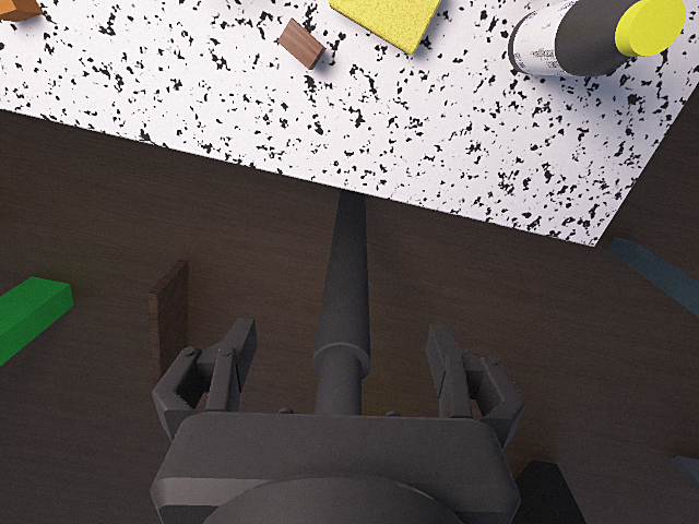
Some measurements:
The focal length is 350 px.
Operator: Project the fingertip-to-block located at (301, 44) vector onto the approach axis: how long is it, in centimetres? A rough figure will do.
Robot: 25
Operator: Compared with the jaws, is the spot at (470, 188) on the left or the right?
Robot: right
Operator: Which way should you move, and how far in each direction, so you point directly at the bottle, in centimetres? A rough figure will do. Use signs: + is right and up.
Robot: 16, 13
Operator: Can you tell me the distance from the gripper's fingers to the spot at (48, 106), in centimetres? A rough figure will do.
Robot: 44
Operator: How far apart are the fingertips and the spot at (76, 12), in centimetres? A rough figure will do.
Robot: 42
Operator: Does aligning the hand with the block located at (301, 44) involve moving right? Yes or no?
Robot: No
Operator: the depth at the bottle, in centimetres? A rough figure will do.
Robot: 23
